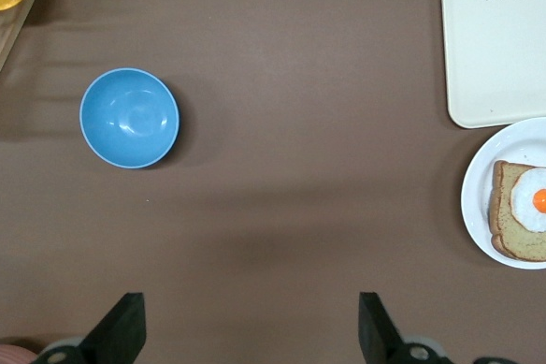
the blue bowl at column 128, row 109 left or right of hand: left
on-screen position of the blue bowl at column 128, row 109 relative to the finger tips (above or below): above
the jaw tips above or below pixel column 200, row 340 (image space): above
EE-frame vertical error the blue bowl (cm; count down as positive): -11
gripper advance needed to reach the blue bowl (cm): 37
